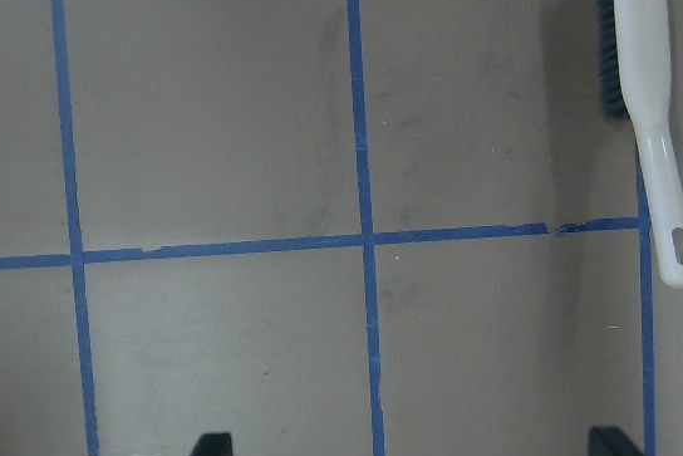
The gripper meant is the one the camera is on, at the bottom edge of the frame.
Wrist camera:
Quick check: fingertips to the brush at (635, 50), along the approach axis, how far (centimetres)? 29.3 cm or so.
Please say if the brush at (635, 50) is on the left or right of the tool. Right.
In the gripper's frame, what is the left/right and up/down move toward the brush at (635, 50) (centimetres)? Move 19.2 cm to the right and 16.9 cm up.
